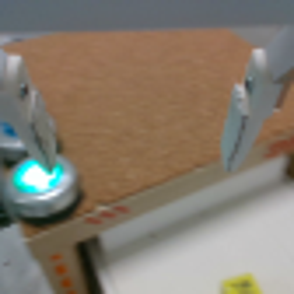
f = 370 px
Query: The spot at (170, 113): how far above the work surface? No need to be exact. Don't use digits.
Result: zero millimetres
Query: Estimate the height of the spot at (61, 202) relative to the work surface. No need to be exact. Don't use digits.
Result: twenty-four millimetres
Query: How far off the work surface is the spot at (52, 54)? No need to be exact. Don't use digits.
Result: zero millimetres
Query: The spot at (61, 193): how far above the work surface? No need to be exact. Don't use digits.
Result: thirty-two millimetres
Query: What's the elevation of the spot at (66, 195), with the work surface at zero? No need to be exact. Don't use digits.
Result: twenty-seven millimetres
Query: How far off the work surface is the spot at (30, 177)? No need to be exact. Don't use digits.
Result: thirty-nine millimetres
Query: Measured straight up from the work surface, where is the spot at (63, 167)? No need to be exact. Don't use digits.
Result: thirty-six millimetres
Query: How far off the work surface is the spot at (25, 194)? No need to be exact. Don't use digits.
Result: thirty-six millimetres
